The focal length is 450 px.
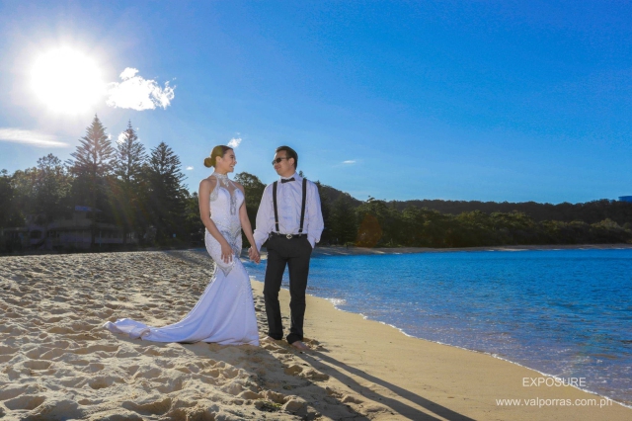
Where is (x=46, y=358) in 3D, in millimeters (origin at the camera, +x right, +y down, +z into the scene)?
(-1996, 1095, 3312)

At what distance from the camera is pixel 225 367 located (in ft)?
10.8

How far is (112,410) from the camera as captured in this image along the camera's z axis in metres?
2.34

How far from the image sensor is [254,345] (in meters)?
4.18

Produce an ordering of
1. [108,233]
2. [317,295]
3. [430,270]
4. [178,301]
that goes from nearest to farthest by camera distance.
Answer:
[178,301]
[317,295]
[430,270]
[108,233]

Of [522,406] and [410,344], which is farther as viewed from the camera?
[410,344]

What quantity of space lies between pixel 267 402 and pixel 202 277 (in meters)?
11.1

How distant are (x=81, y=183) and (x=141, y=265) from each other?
130 feet

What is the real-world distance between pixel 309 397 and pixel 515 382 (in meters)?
2.12

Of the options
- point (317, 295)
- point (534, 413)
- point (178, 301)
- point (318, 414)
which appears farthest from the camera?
point (317, 295)

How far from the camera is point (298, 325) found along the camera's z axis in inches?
179

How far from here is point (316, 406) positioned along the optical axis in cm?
271

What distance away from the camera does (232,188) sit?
14.6 feet

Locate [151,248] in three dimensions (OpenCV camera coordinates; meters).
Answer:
(-16.41, 3.79, 44.56)

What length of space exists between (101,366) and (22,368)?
484 mm

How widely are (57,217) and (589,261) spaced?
185ft

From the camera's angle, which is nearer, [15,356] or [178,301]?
[15,356]

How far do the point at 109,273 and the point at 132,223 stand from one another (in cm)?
3948

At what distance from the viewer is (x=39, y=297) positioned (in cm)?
654

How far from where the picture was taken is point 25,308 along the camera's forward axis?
552 centimetres

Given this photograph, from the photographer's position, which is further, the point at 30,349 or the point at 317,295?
the point at 317,295

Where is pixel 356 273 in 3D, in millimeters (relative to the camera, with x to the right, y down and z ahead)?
(2036, 3116, 22188)

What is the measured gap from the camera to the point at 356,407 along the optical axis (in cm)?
277
